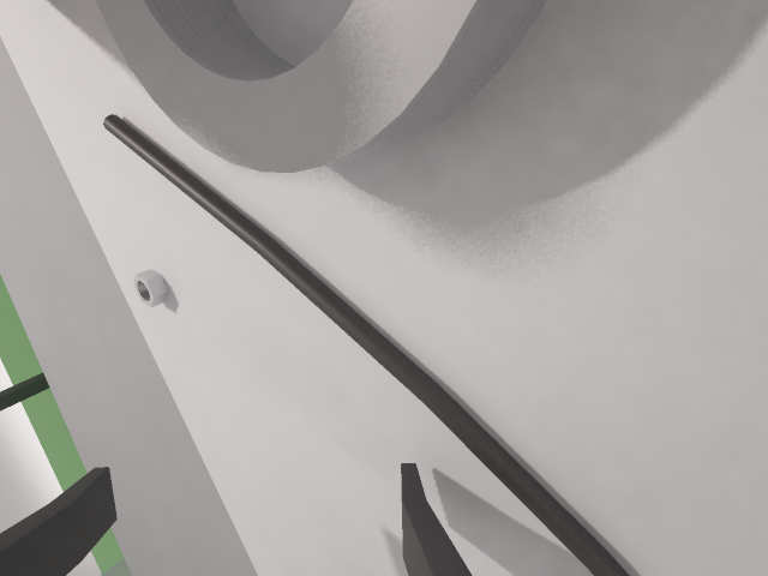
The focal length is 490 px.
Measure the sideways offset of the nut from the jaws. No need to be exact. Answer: 2 inches left
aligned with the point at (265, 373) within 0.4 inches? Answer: No
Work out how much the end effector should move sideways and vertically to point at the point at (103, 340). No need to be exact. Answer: 5 inches left, 0 inches up
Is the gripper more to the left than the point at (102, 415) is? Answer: No
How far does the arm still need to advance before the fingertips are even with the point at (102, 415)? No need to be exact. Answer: 7 inches
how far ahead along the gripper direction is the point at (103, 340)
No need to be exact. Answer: 5 inches
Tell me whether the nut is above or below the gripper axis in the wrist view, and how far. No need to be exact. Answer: 2 inches up
